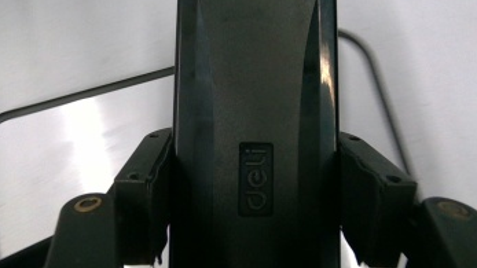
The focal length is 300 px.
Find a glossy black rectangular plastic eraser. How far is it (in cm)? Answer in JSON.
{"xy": [254, 228], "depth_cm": 7.6}
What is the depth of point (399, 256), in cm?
6.5
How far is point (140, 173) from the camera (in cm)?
6.4
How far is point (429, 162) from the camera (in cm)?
12.3
